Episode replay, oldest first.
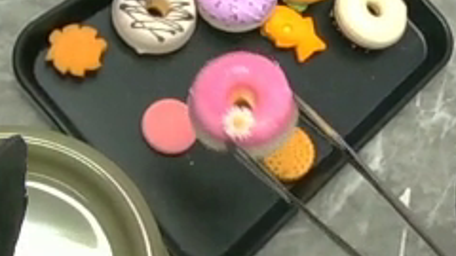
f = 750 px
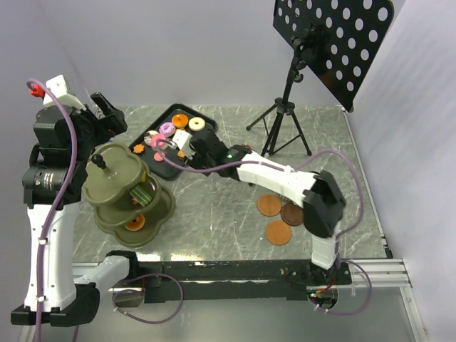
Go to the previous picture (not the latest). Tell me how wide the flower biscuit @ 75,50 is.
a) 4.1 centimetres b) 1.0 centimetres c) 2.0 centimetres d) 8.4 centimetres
a
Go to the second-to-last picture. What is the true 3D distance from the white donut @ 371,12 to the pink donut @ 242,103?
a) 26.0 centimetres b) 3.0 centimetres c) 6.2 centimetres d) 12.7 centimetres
a
